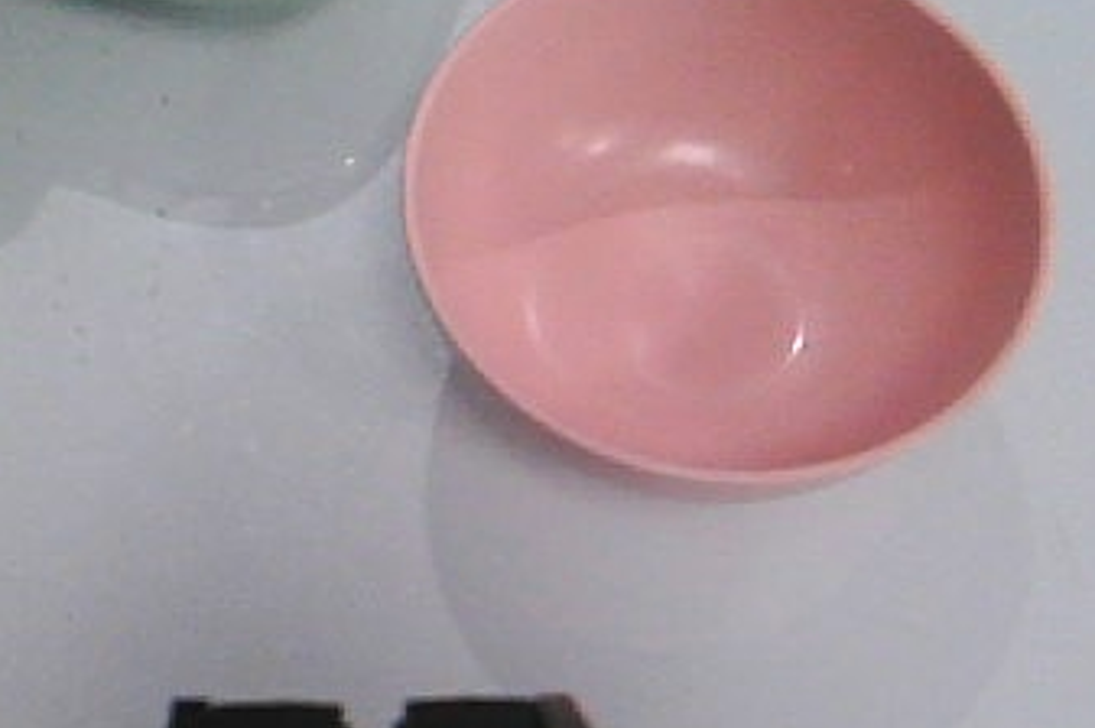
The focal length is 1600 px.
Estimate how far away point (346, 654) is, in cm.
36.3
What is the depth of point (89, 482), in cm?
38.1
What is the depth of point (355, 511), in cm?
37.7
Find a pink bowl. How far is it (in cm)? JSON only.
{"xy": [729, 199], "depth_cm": 39.0}
